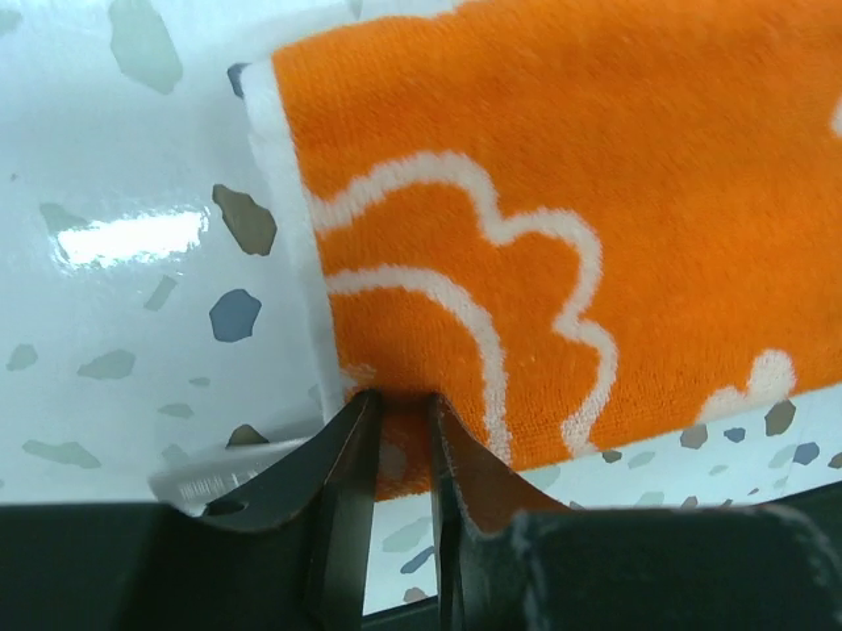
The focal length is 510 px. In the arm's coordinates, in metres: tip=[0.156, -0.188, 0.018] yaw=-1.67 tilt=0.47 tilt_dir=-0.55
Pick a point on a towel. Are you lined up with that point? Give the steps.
Towel: pixel (559, 210)
Spot straight below the gripper: (401, 404)
Error right in the image ≈ 0.044 m
Error up in the image ≈ 0.054 m
Image right, in the arm's axes = (cos(yaw), sin(yaw)) = (cos(-1.67), sin(-1.67)) = (-0.099, -0.995)
Image up, in the arm's axes = (-sin(yaw), cos(yaw)) = (0.995, -0.099)
Move = error right × image right + error up × image up = 0.044 × (-0.099, -0.995) + 0.054 × (0.995, -0.099) = (0.049, -0.049) m
Target = tip + move = (0.156, -0.188) + (0.049, -0.049) = (0.205, -0.237) m
Length of the move = √(0.049² + (-0.049)²) = 0.069 m
Lined up (within 0.02 m)? 0.069 ≥ 0.02, so no
